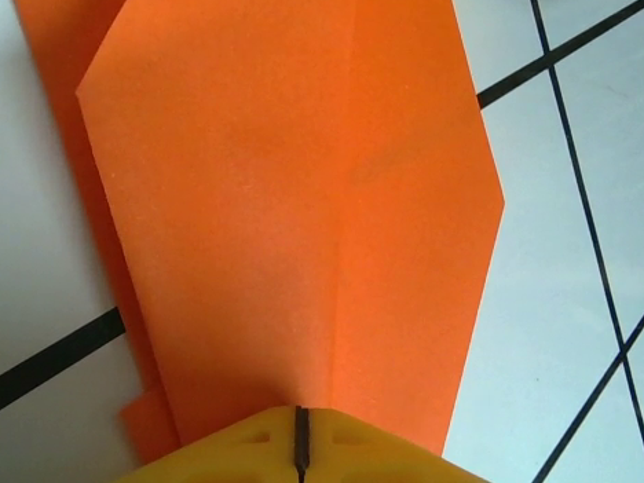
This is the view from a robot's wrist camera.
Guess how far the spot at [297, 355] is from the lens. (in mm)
92 mm.
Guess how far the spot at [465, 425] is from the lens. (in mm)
132 mm.
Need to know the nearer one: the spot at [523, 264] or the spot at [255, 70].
The spot at [255, 70].
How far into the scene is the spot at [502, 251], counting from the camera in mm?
142 mm.
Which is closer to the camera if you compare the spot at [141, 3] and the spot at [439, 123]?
The spot at [141, 3].
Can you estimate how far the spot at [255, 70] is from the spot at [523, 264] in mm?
96 mm.
